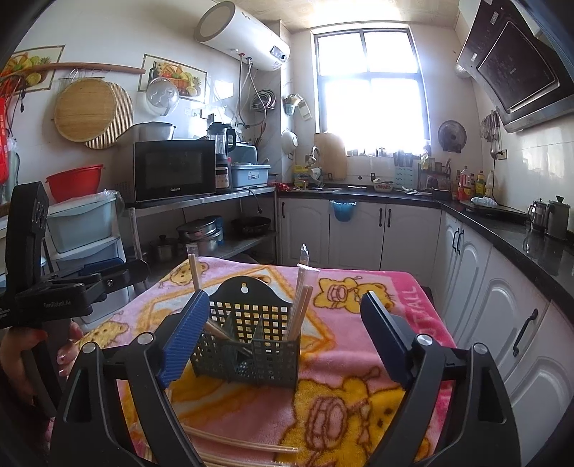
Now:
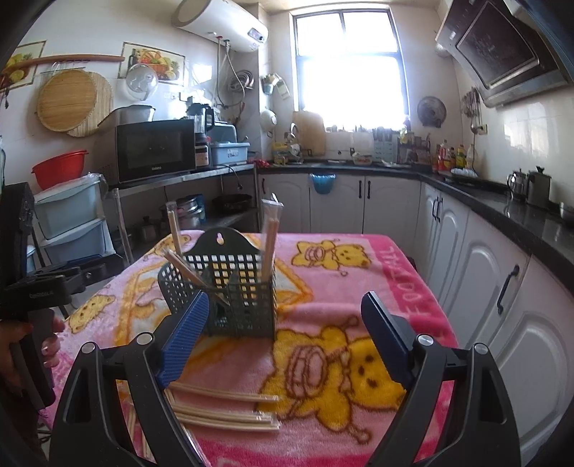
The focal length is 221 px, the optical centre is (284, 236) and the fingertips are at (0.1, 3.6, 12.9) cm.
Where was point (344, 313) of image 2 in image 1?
[367, 364]
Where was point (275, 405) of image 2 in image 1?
[294, 456]
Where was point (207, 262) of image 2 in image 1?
[230, 309]
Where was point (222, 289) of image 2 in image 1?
[245, 343]
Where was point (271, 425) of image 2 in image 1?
out of view
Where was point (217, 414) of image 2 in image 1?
[236, 462]
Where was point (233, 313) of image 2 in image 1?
[254, 359]
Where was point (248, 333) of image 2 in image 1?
[269, 382]
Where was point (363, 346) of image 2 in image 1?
[383, 398]
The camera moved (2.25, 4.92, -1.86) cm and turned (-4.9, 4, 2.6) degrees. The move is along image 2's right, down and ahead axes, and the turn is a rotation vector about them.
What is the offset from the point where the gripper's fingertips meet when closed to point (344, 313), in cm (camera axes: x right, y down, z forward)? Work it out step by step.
Match in image 1: (367, 364)
Lens distortion: too large to triangulate
Depth by eye: about 34.9 cm
Right of the camera: about 10.1 cm
Down from the camera: about 13.0 cm
Offset = (right, down, depth) - fingertips = (10.1, 13.0, 34.9) - (0.1, 3.6, 12.9) = (10.0, 9.4, 22.0) cm
Is that point where the fingertips would close? no
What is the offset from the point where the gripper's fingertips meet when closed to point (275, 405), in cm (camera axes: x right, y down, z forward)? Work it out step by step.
Match in image 1: (294, 456)
Lens distortion: too large to triangulate
Depth by eye: about 20.6 cm
Right of the camera: about -1.1 cm
Down from the camera: about 20.2 cm
Offset = (right, down, depth) - fingertips = (-1.1, 20.2, 20.6) - (0.1, 3.6, 12.9) = (-1.2, 16.6, 7.7) cm
Is that point where the fingertips would close? no
